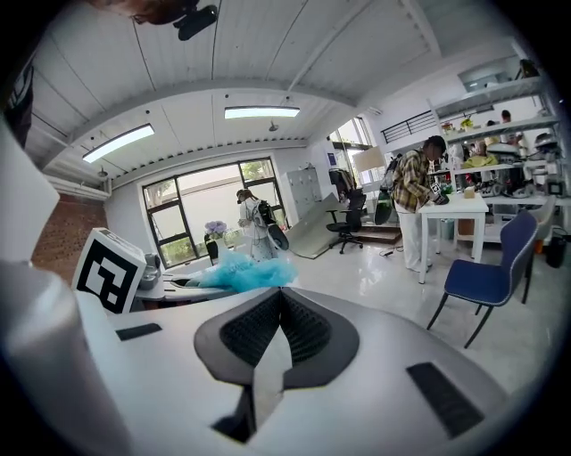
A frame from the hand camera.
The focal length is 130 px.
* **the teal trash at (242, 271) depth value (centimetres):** 19
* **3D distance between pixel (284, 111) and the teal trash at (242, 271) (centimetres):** 241
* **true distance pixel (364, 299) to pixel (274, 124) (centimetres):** 347
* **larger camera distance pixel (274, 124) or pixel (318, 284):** pixel (274, 124)
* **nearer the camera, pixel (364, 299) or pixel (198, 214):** pixel (364, 299)
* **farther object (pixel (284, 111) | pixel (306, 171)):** pixel (306, 171)
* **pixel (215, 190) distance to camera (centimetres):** 324
